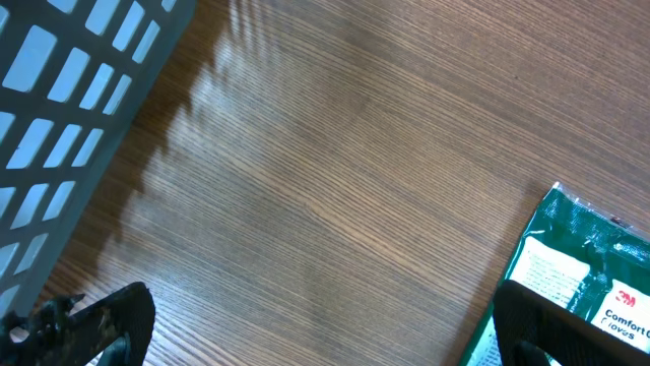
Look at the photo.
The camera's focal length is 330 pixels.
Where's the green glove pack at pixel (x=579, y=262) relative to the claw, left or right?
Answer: Right.
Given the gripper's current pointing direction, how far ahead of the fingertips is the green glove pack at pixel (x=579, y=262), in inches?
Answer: Approx. 5.0 inches.
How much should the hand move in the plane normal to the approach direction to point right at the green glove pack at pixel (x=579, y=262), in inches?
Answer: 7.6 inches right, then 3.6 inches down.
